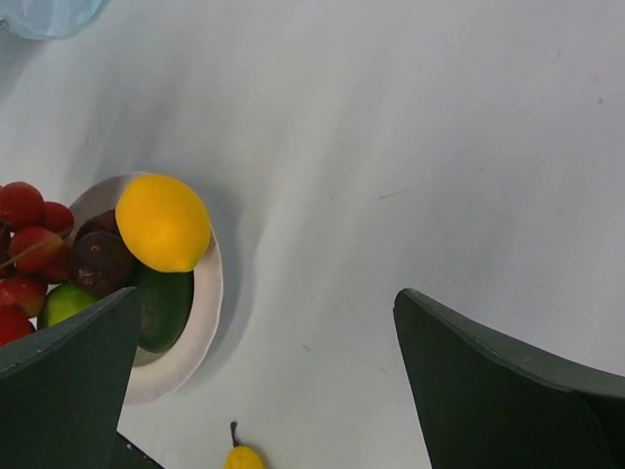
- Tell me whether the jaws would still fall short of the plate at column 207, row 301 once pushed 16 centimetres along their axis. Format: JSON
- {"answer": false}
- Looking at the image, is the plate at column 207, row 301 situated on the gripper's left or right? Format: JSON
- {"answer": "left"}
